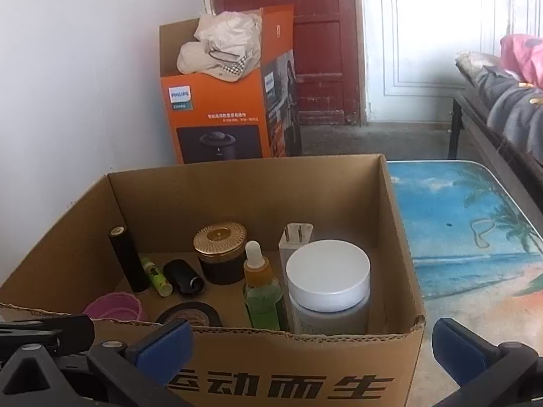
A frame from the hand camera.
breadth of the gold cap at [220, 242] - 53 mm
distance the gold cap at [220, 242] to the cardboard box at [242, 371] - 176 mm
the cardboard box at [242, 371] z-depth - 203 mm
